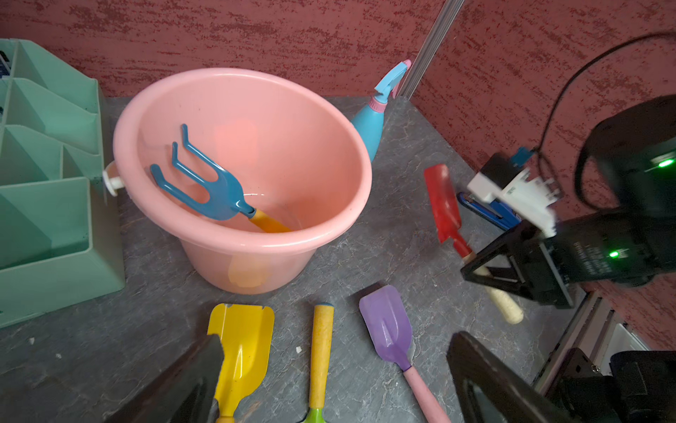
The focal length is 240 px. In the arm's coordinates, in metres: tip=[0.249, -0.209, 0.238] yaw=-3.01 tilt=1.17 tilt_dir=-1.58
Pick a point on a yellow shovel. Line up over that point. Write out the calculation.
Yellow shovel: pixel (240, 323)
Where the gripper would land: (268, 390)
Gap right in the picture: about -0.045 m
Gap up in the picture: about 0.058 m
Picture right, in the arm's axes = (cos(yaw), sin(yaw)) = (cos(-3.01), sin(-3.01)) = (-0.991, -0.131)
Picture up, in the arm's axes = (-sin(yaw), cos(yaw)) = (0.131, -0.991)
Move = gap right * picture right + gap up * picture up = -0.045 * (-0.991, -0.131) + 0.058 * (0.131, -0.991) = (0.052, -0.052) m
Target = tip + move = (0.249, -0.209) + (0.052, -0.052) = (0.301, -0.261) m
Distance to move = sqrt(0.052^2 + (-0.052)^2) = 0.074 m
Lined up before moving (within 0.02 m)? 0.074 >= 0.02, so no
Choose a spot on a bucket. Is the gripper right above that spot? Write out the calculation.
Bucket: pixel (268, 129)
Where the gripper would land: (268, 390)
Gap right in the picture: about -0.058 m
Gap up in the picture: about 0.248 m
Picture right, in the arm's axes = (cos(yaw), sin(yaw)) = (cos(-3.01), sin(-3.01)) = (-0.991, -0.131)
Picture up, in the arm's axes = (-sin(yaw), cos(yaw)) = (0.131, -0.991)
Move = gap right * picture right + gap up * picture up = -0.058 * (-0.991, -0.131) + 0.248 * (0.131, -0.991) = (0.090, -0.238) m
Target = tip + move = (0.249, -0.209) + (0.090, -0.238) = (0.339, -0.447) m
Distance to move = sqrt(0.090^2 + (-0.238)^2) = 0.254 m
Lined up (within 0.02 m)? 0.254 >= 0.02, so no
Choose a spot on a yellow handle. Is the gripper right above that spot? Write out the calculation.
Yellow handle: pixel (322, 326)
Where the gripper would land: (268, 390)
Gap right in the picture: about 0.050 m
Gap up in the picture: about 0.058 m
Picture right, in the arm's axes = (cos(yaw), sin(yaw)) = (cos(-3.01), sin(-3.01)) = (-0.991, -0.131)
Picture up, in the arm's axes = (-sin(yaw), cos(yaw)) = (0.131, -0.991)
Move = gap right * picture right + gap up * picture up = 0.050 * (-0.991, -0.131) + 0.058 * (0.131, -0.991) = (-0.042, -0.064) m
Target = tip + move = (0.249, -0.209) + (-0.042, -0.064) = (0.207, -0.273) m
Distance to move = sqrt((-0.042)^2 + (-0.064)^2) = 0.077 m
Lined up (within 0.02 m)? 0.077 >= 0.02, so no
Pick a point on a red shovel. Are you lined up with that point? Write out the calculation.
Red shovel: pixel (437, 175)
Where the gripper would land: (268, 390)
Gap right in the picture: about 0.156 m
Gap up in the picture: about 0.200 m
Picture right, in the arm's axes = (cos(yaw), sin(yaw)) = (cos(-3.01), sin(-3.01)) = (-0.991, -0.131)
Picture up, in the arm's axes = (-sin(yaw), cos(yaw)) = (0.131, -0.991)
Move = gap right * picture right + gap up * picture up = 0.156 * (-0.991, -0.131) + 0.200 * (0.131, -0.991) = (-0.128, -0.219) m
Target = tip + move = (0.249, -0.209) + (-0.128, -0.219) = (0.121, -0.428) m
Distance to move = sqrt((-0.128)^2 + (-0.219)^2) = 0.254 m
Lined up (within 0.02 m)? 0.254 >= 0.02, so no
